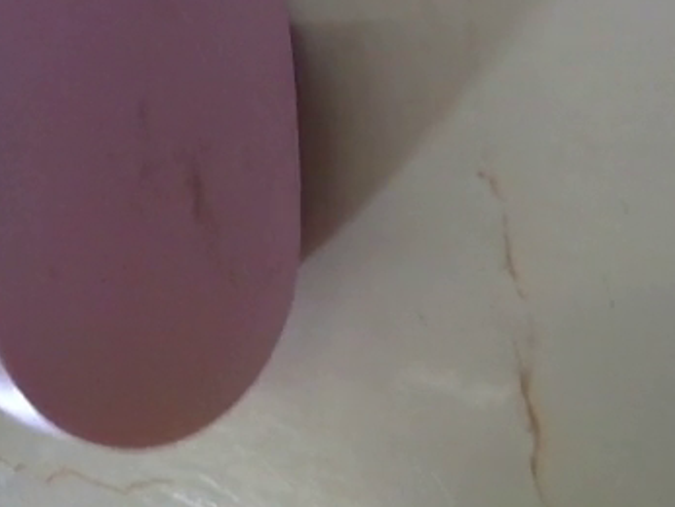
Operator: What's the distance to the point at [57, 53] from the camera position?
1: 64 mm 2: 31 mm 3: 130 mm
Robot: 1
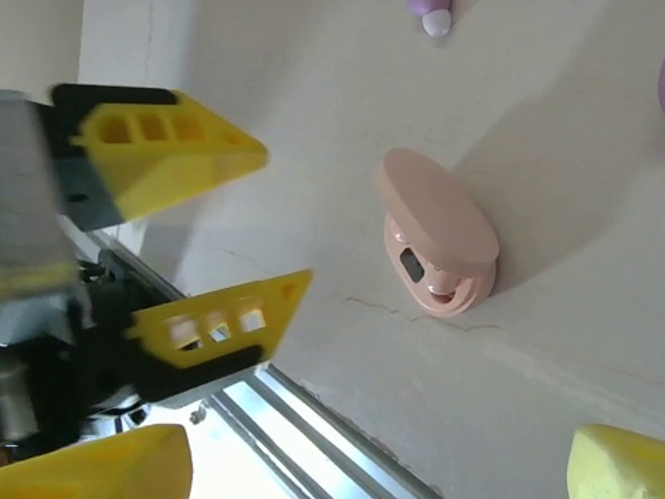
Operator: What's the distance to the point at [593, 2] from the camera position?
1: 98 mm 2: 191 mm 3: 373 mm 4: 727 mm
Robot: 2
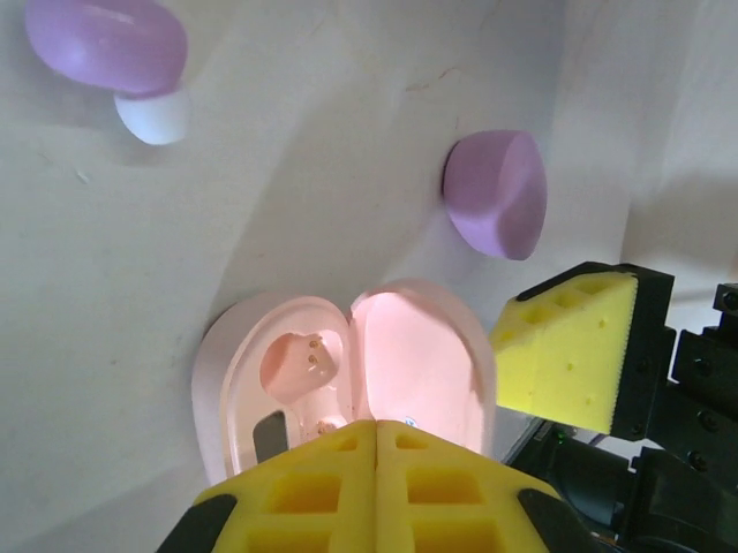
Operator: What's the distance to the point at [77, 259] from the camera position?
1: 22 mm 2: 12 mm 3: 77 mm 4: 41 mm
Robot: 3
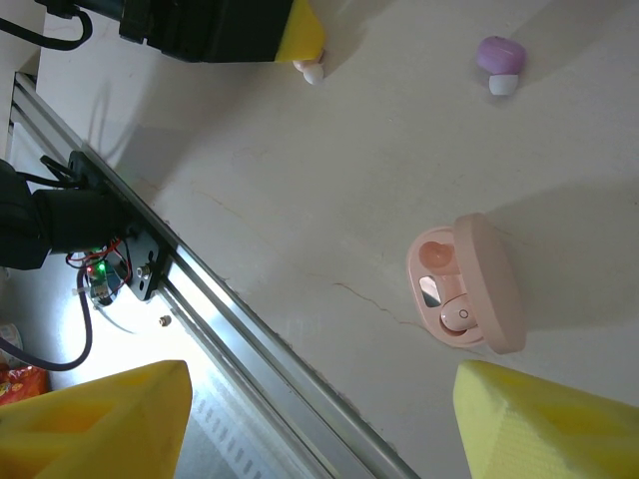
Operator: What's the distance to the point at [243, 368] from the camera position?
1: 614 mm 2: 312 mm 3: 438 mm 4: 861 mm
Robot: 2
